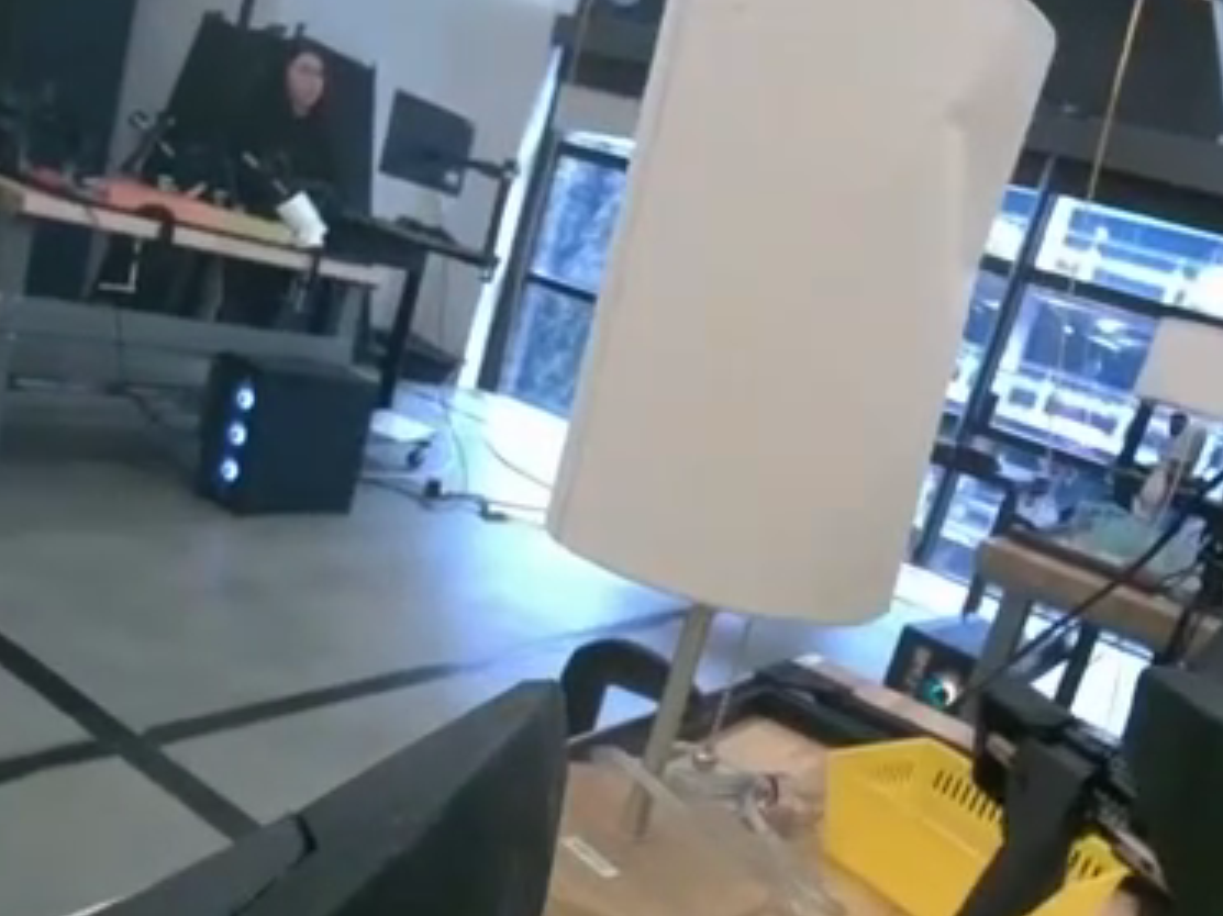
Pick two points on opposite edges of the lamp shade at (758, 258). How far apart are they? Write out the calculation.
Physical size ≈ 13.8 cm
Edge pixels: (621, 224), (964, 310)
Apparent size = √((964 − 621)² + (310 − 224)²) = 354 px
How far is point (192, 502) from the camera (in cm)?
356.3
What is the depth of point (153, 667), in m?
2.430
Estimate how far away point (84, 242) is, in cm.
323.7
